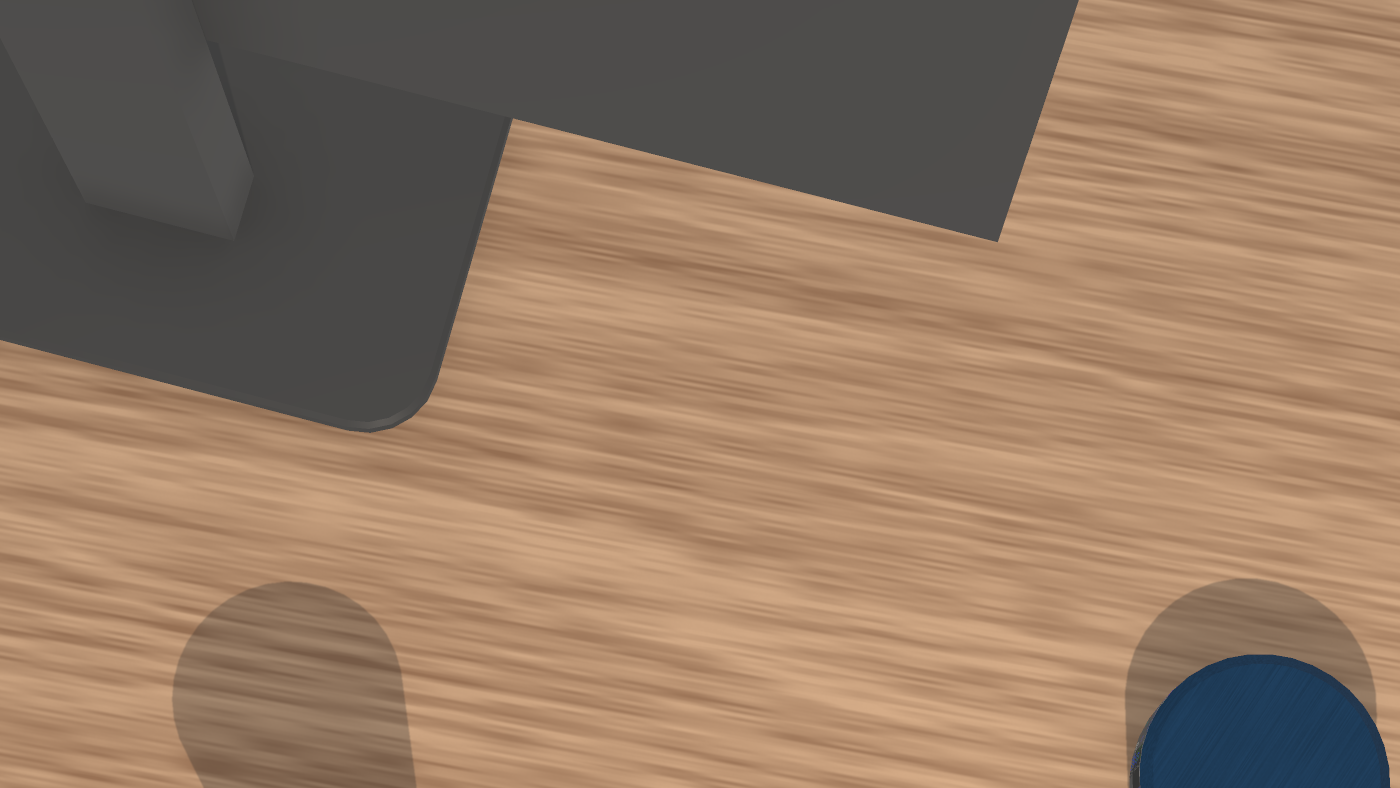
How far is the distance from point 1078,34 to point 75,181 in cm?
36.5

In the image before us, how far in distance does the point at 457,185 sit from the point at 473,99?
151 mm

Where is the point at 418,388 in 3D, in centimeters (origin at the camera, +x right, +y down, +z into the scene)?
(-9.9, -0.2, 127.4)

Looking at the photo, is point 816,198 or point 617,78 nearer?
point 617,78

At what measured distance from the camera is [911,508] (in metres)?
1.28

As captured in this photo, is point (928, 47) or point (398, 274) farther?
point (398, 274)

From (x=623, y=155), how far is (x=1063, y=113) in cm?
16.0

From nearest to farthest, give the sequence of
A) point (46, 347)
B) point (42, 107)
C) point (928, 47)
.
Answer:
point (928, 47), point (42, 107), point (46, 347)

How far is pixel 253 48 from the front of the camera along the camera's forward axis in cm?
115.2

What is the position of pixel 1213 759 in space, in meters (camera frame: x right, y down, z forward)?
(0.173, 0.123, 1.222)

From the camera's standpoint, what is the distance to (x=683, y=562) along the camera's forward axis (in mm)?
1271

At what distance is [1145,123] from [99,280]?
380mm

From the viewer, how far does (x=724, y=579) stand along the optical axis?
127.0cm

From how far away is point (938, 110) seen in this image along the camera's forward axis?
1038mm

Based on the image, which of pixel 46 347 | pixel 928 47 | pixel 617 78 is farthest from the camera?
pixel 46 347

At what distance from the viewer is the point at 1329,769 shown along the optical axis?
1221 mm

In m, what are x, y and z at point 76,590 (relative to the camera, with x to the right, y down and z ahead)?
(-0.218, 0.069, 1.266)

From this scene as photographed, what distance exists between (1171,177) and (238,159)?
1.097 ft

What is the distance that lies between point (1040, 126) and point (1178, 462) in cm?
13.3

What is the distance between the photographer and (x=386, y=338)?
1.28 metres

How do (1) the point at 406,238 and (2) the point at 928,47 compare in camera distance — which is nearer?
(2) the point at 928,47

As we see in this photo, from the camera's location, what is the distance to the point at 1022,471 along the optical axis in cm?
128.1

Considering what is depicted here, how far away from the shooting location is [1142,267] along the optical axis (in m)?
1.30
